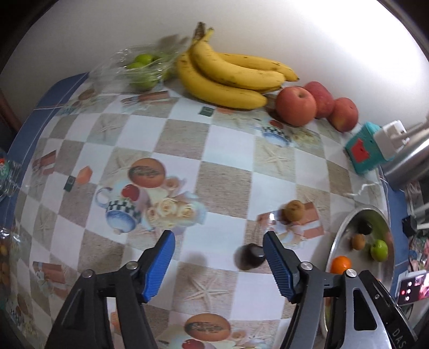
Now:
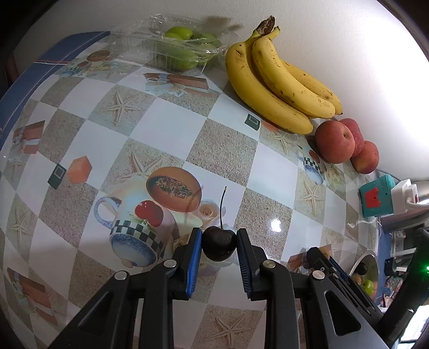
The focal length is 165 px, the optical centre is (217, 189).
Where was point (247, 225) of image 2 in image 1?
[206, 190]
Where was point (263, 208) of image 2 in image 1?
[219, 174]
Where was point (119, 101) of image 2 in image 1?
[105, 124]
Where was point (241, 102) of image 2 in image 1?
[196, 99]
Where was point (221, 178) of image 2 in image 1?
[179, 158]
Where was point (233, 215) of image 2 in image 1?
[192, 184]
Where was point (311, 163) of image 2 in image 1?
[272, 130]
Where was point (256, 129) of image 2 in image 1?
[210, 115]
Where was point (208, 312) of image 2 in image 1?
[180, 269]
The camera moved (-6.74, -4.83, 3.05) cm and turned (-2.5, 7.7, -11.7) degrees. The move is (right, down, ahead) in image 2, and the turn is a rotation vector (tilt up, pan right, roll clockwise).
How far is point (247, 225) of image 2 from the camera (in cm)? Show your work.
Match in image 1: (206, 190)
Lens distortion: small
With the camera's turn undone = (206, 190) rotated by (2.5, -7.7, 11.7) degrees = (184, 178)
Shift in x = 184 − 247 = -63 px
Pixels from centre = 184 − 217 = -33 px
Depth = (focal length × move right − pixels from centre × move ahead) ÷ shift = (165 × (-6.74) − (-33) × 3.05) ÷ (-63) = (-1112.1 − (-100.65)) ÷ (-63) = -1011.45 ÷ (-63) = 16.1 cm
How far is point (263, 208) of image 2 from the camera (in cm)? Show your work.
Match in image 1: (219, 174)
Lens distortion: small
With the camera's turn undone = (219, 174) rotated by (2.5, -7.7, 11.7) degrees = (201, 165)
Shift in x = 201 − 263 = -62 px
Pixels from centre = 201 − 217 = -16 px
Depth = (focal length × move right − pixels from centre × move ahead) ÷ shift = (165 × (-6.74) − (-16) × 3.05) ÷ (-62) = (-1112.1 − (-48.8)) ÷ (-62) = -1063.3 ÷ (-62) = 17.1 cm
